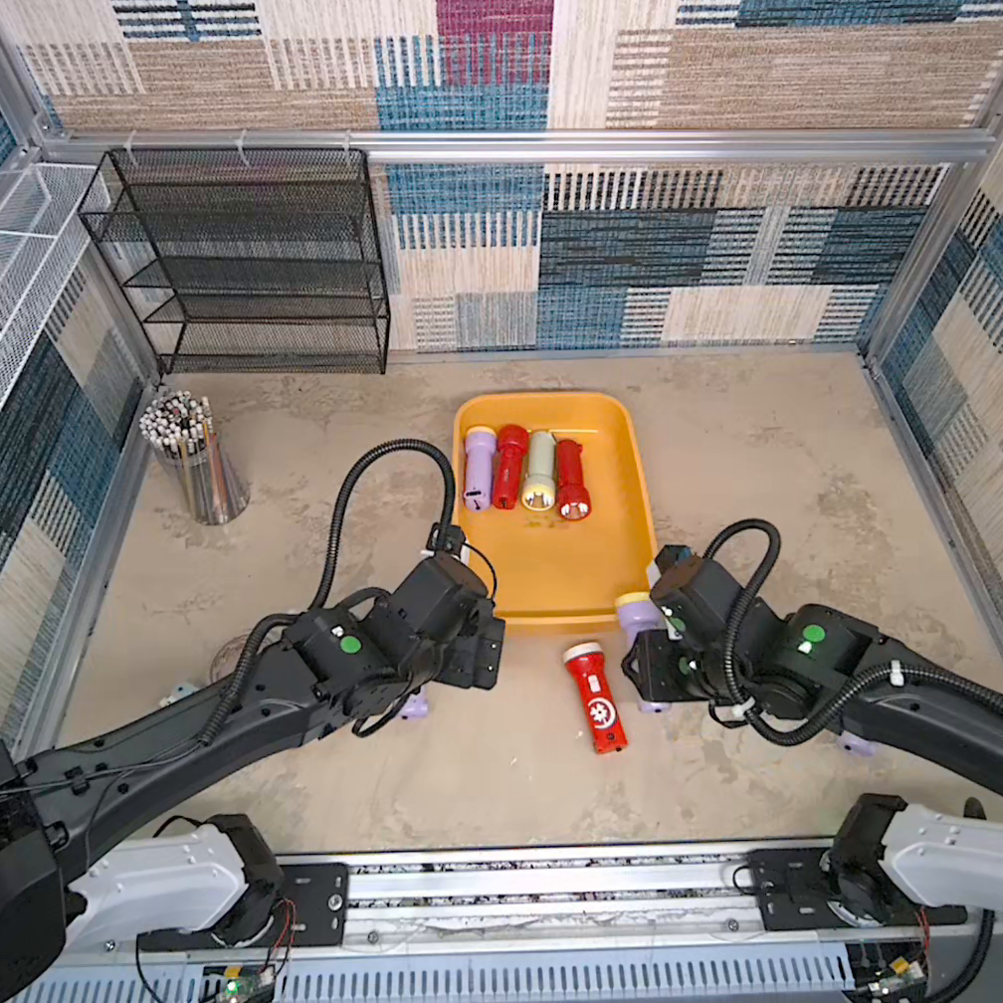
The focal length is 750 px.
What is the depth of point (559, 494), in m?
1.009
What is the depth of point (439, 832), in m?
0.794
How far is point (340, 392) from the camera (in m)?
1.181
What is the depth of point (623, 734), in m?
0.840
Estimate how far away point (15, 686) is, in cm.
90.3
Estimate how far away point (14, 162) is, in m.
0.914
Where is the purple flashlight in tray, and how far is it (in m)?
(481, 492), 1.013 m
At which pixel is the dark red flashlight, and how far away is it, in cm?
(512, 441), 107.1 cm
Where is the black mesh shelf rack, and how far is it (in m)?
(236, 262), 1.114 m
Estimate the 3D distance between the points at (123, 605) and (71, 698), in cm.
11.9
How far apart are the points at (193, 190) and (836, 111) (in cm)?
84.8
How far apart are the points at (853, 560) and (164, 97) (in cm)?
104.5
